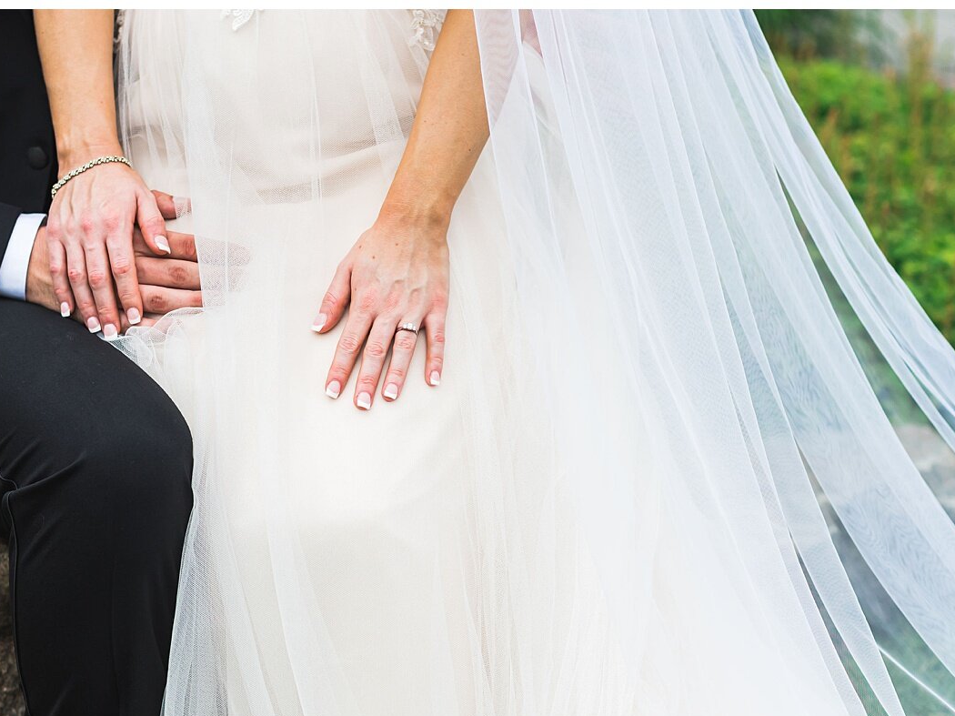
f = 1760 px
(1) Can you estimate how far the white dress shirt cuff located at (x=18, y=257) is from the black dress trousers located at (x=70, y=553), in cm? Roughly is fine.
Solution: 30
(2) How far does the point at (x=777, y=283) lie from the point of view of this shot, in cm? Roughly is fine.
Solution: 162
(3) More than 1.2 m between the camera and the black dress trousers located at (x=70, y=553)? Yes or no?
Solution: Yes.
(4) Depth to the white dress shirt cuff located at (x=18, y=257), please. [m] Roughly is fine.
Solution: 1.61
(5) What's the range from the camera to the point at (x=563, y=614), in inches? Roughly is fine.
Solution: 60
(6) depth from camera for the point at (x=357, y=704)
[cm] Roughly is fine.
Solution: 148
